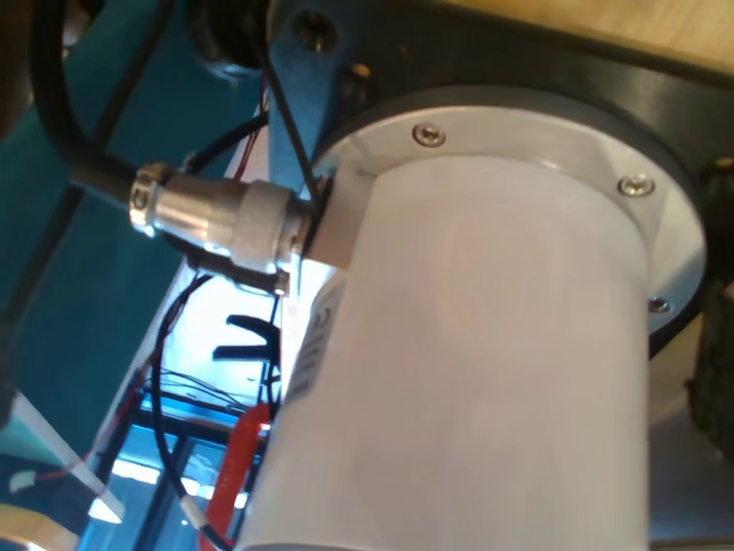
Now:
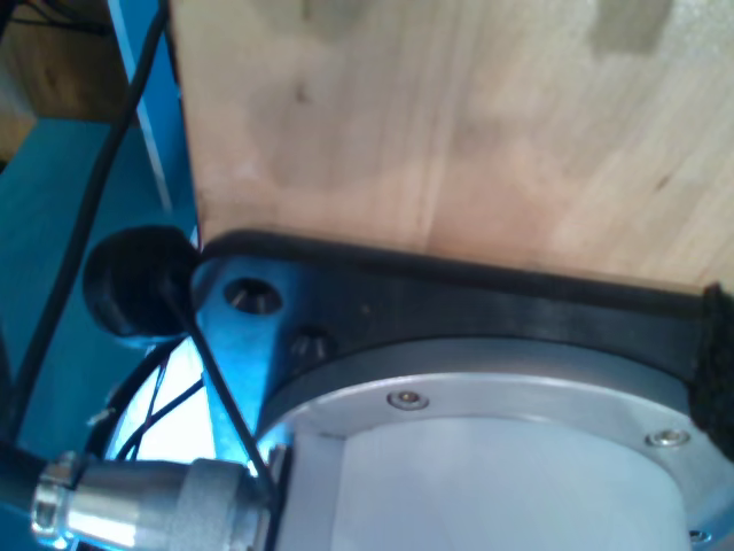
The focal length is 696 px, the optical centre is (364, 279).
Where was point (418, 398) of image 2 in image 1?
[437, 135]
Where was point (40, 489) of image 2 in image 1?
[137, 182]
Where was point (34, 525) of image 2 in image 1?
[132, 211]
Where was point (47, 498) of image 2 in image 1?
[142, 188]
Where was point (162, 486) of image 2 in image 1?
[228, 194]
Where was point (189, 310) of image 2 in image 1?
[264, 45]
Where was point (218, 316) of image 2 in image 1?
[287, 50]
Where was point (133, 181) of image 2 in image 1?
hidden
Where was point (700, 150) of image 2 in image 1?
out of view
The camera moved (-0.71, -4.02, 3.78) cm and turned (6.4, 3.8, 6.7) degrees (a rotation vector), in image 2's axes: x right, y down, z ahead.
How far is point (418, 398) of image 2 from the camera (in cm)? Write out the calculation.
Same point in image 1: (437, 135)
Lens distortion: small
With the camera's turn undone = (437, 135) rotated by (-6.4, -3.8, -6.7) degrees = (377, 210)
Shift in y = 210 - 398 = -188 px
Pixels from centre = 210 - 279 = -69 px
Depth = (focal length × move down - pixels from centre × move ahead) / shift = (696 × (-4.02) - (-69) × 3.78) / (-188) = (-2797.92 - (-260.82)) / (-188) = -2537.1 / (-188) = 13.5 cm
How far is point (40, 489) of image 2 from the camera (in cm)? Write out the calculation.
Same point in image 1: (137, 182)
Lens distortion: small
With the camera's turn undone = (137, 182) rotated by (-6.4, -3.8, -6.7) degrees = (81, 289)
Shift in y = 289 - 489 = -200 px
Pixels from centre = 289 - 279 = 10 px
Depth = (focal length × move down - pixels from centre × move ahead) / shift = (696 × (-4.02) - 10 × 3.78) / (-200) = (-2797.92 - 37.8) / (-200) = -2835.72 / (-200) = 14.2 cm
